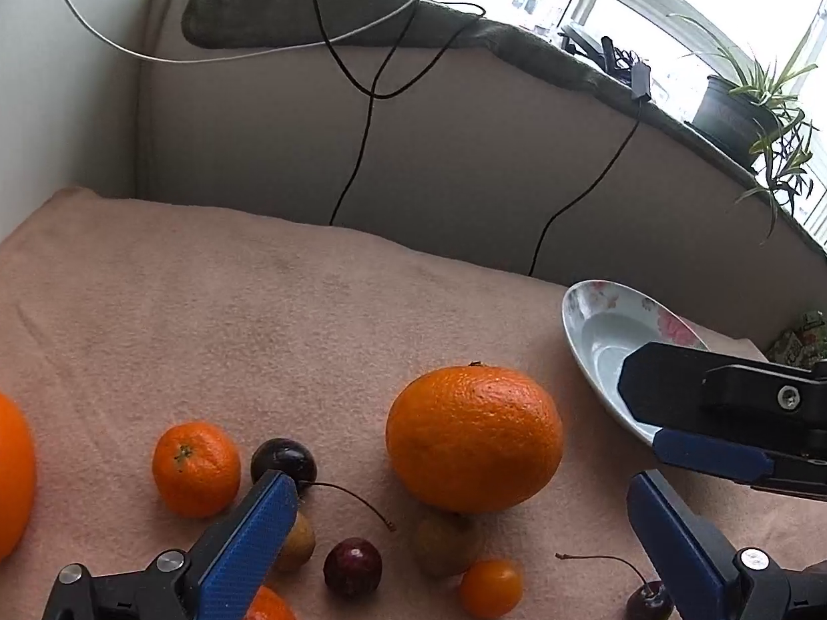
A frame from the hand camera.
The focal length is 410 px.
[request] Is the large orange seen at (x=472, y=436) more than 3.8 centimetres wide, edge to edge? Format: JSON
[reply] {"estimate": true}
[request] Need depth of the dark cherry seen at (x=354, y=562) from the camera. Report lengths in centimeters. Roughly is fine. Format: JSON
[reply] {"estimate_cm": 13}
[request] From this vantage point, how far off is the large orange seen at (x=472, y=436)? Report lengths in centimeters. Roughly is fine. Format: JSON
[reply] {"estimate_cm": 14}
